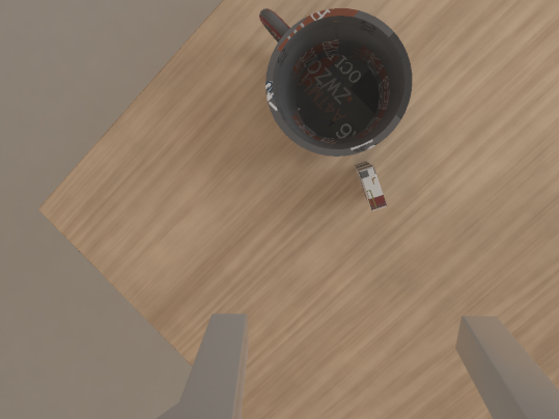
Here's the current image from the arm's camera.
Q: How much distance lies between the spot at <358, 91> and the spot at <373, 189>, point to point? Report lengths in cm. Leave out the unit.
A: 10.5
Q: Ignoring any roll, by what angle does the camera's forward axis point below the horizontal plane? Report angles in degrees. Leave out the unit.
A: 78
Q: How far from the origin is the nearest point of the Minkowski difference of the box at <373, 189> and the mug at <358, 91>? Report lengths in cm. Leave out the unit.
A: 1.4
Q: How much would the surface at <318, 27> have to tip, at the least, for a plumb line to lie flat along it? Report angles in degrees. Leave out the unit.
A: 3
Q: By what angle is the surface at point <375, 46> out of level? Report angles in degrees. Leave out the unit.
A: 86
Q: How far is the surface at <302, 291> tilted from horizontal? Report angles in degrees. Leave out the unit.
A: 0
